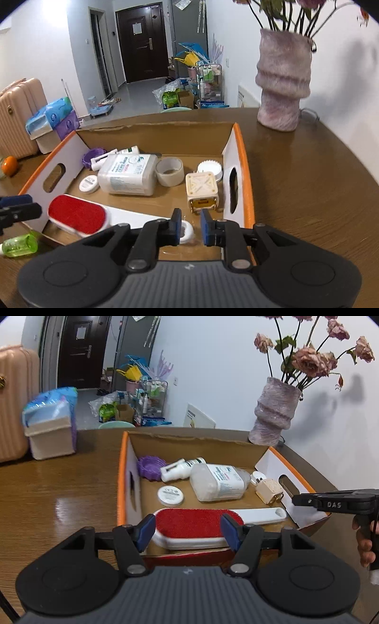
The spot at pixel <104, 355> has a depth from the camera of 3.162 meters.
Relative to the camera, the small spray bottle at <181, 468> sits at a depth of 0.312 meters.
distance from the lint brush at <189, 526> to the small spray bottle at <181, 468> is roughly 0.127 meters
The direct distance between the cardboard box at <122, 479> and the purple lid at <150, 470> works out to 0.107 meters.
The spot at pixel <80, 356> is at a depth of 2.878 meters.
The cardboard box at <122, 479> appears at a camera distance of 0.190 meters.
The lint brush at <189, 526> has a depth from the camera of 0.209 meters.
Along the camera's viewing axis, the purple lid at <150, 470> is 0.296 meters out.
